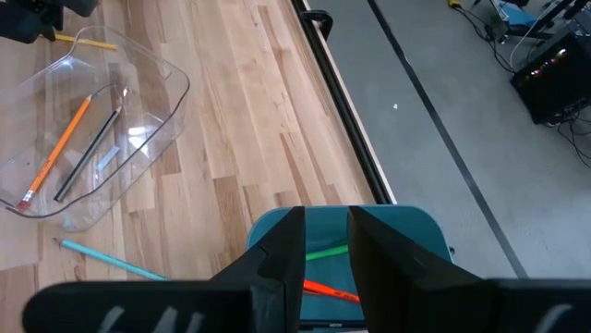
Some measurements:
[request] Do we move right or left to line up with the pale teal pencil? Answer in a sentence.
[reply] Compared with the jaws, the pale teal pencil is off to the left.
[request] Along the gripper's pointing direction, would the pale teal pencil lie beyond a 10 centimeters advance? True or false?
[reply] true
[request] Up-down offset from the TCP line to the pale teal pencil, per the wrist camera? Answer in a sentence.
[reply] Seen from the wrist camera, the pale teal pencil sits off the gripper axis vertically, at 17.1 centimeters down.
